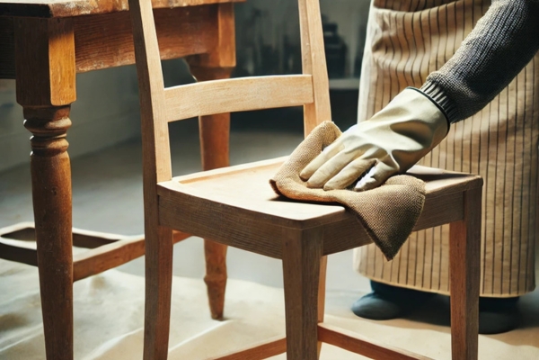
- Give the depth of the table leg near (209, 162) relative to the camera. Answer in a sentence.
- The table leg near (209, 162) has a depth from the camera of 245 centimeters.
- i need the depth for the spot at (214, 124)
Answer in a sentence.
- Along the camera's viewing axis, the spot at (214, 124) is 242 centimeters out.
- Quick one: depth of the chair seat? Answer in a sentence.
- The depth at the chair seat is 161 centimeters.
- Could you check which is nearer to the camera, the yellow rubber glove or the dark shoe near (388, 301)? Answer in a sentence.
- Comparing the yellow rubber glove and the dark shoe near (388, 301), the smaller distance from the camera belongs to the yellow rubber glove.
